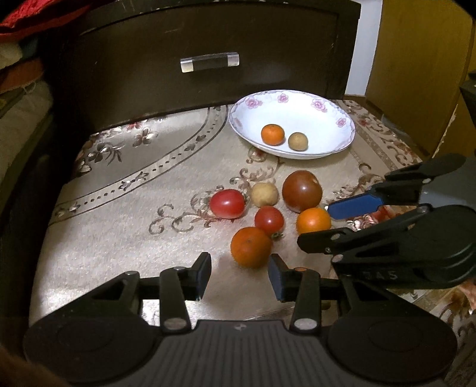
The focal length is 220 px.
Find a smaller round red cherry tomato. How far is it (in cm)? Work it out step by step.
Pixel: (268, 220)
Opposite edges: (257, 211), (283, 230)
Apparent size = √((283 − 257)² + (230 − 211)²) = 32 px
Real size ≈ 2.9 cm
Depth = focal length × real size ÷ apparent size = 220 × 2.9 ÷ 32 = 19.9 cm
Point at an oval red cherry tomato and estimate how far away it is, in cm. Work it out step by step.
Pixel: (227, 203)
Opposite edges: (208, 204), (245, 204)
Apparent size = 245 − 208 = 37 px
Real size ≈ 3.5 cm
Depth = focal length × real size ÷ apparent size = 220 × 3.5 ÷ 37 = 20.8 cm
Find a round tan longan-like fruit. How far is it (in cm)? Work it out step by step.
Pixel: (297, 140)
Opposite edges: (287, 141), (308, 141)
Apparent size = 308 − 287 = 21 px
Real size ≈ 2.6 cm
Depth = focal length × real size ÷ apparent size = 220 × 2.6 ÷ 21 = 27.2 cm
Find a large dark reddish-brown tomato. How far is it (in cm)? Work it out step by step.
Pixel: (302, 190)
Opposite edges: (283, 199), (319, 183)
Apparent size = √((319 − 283)² + (199 − 183)²) = 39 px
Real size ≈ 3.9 cm
Depth = focal length × real size ÷ apparent size = 220 × 3.9 ÷ 39 = 22.0 cm
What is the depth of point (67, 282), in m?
0.168
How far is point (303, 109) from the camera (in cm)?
33.4
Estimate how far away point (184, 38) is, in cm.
25.2
